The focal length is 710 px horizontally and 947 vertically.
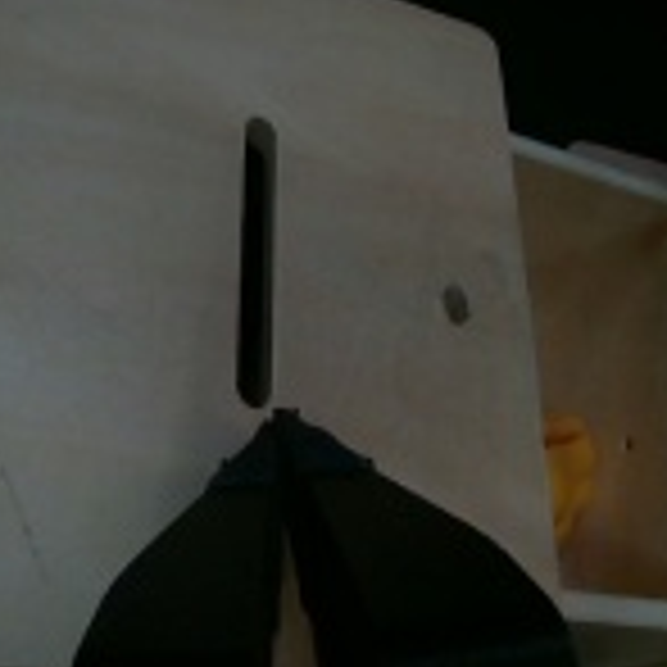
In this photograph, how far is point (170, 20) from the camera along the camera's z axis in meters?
0.159

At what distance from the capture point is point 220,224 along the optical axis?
14.7 cm

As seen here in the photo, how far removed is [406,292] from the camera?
157 millimetres

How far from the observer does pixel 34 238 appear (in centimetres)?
13.1

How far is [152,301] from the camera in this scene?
0.136 meters

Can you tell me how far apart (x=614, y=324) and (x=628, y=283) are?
1.1 cm

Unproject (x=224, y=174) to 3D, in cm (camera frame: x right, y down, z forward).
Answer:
(-2.3, -2.5, 15.1)

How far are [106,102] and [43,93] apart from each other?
13 millimetres

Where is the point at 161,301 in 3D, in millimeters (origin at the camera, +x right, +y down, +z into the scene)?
(-34, -5, 136)

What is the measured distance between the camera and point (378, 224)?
16.1 cm

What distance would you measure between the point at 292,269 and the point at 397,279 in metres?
0.024

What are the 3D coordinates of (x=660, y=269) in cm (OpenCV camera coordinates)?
(10.0, -1.5, 22.9)

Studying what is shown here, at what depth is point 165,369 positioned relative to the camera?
0.434 ft

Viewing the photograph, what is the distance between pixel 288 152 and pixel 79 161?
4.5 centimetres

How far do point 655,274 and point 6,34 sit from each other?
0.628 ft

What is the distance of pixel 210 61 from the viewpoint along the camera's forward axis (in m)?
0.159

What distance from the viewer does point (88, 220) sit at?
0.447 feet

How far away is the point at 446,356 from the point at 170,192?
64 mm
